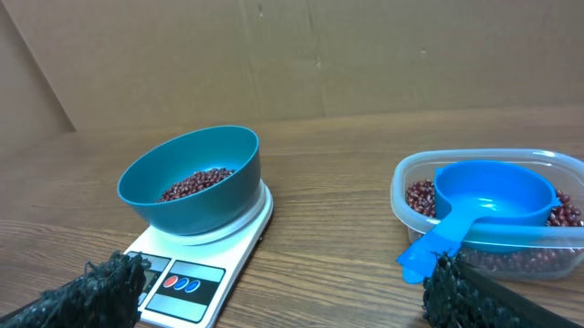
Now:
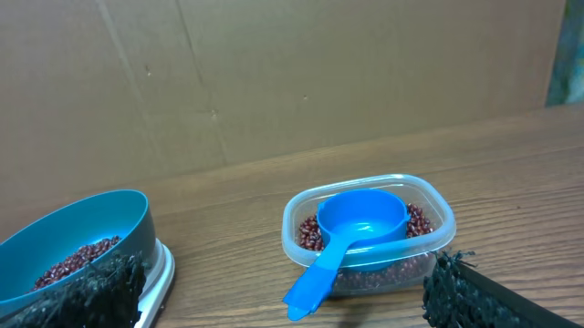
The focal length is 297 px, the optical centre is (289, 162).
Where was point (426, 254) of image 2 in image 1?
[572, 250]
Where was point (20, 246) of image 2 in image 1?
[152, 162]
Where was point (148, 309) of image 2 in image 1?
[249, 238]
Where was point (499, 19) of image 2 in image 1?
out of view
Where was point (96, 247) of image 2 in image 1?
[208, 174]
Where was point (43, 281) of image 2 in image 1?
[168, 195]
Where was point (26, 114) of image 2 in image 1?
[154, 48]
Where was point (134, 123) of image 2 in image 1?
[242, 64]
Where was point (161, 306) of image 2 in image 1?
[260, 238]
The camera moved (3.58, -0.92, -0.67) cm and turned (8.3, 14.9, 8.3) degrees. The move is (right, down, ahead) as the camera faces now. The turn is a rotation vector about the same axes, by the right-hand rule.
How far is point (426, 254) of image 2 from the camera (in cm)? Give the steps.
In image 1: (572, 250)
Lens distortion: small
With the camera's turn undone = (572, 250) rotated by (-8.3, -14.9, -8.3) degrees = (470, 246)
Disparity in x = 470 - 426 = 44 px
Pixels from centre = 470 - 289 = 181 px
Depth = (focal length × move right - pixels from centre × move ahead) / disparity = (297 × 3.58 - 181 × (-0.67)) / 44 = (1063.26 - (-121.27)) / 44 = 1184.53 / 44 = 26.9 cm
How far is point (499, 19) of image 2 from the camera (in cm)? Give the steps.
In image 1: out of view, so can't triangulate
Depth ≈ 52.3 cm
